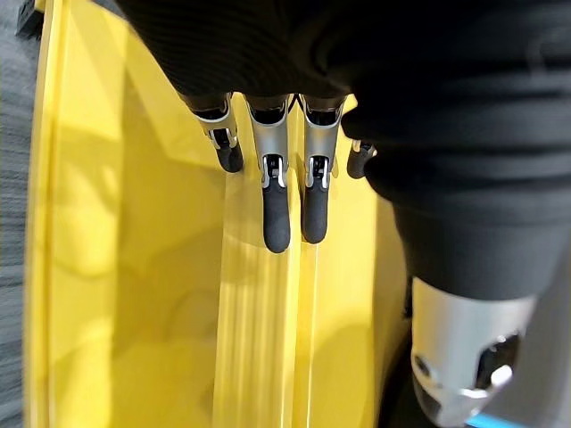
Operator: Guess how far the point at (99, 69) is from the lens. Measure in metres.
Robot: Roughly 0.374 m.
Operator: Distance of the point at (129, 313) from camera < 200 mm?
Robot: No.
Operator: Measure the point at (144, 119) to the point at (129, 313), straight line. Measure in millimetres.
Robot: Roughly 286 mm.
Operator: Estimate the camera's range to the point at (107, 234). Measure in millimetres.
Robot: Roughly 391 mm.
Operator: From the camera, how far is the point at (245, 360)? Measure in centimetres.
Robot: Roughly 15.0 cm.
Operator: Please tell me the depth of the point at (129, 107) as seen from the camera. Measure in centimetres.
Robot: Roughly 40.0 cm.
